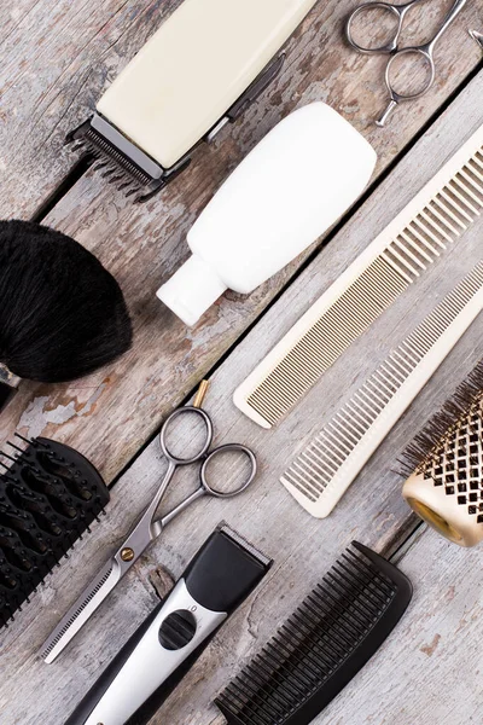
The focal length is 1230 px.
i wonder if the black comb with handle @ (321, 643) is wider than 0.02 m Yes
From this photo, how wide is the white plastic bottle @ (271, 207)? 0.050 m
Looking at the scissors handle ring @ (426, 85), how wide is it? 0.026 m
I'm curious how wide the bottle cap @ (192, 290) is. 0.024 m
How far away does the scissors handle ring @ (426, 85) sit from the point where this was shot? 0.642 m
